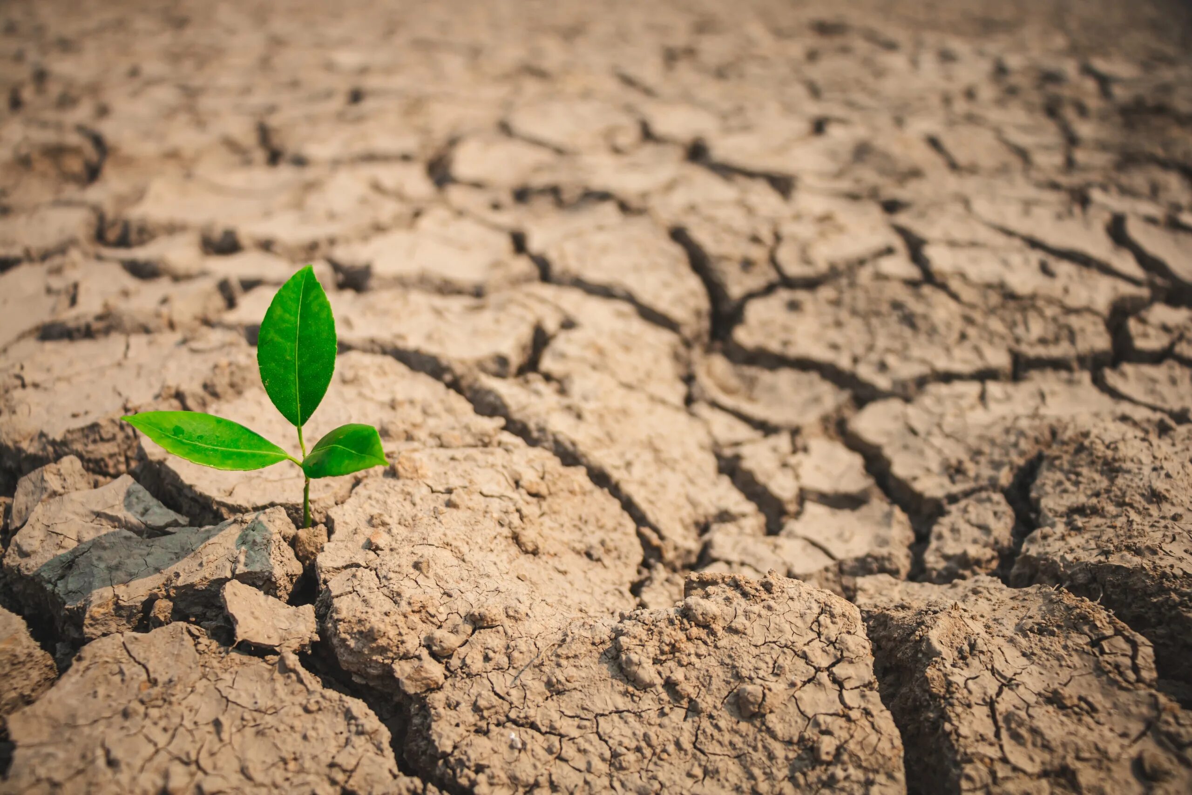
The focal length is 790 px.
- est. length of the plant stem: 3.4 centimeters
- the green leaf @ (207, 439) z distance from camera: 24.9 centimeters
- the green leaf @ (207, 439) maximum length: 5.4 centimeters
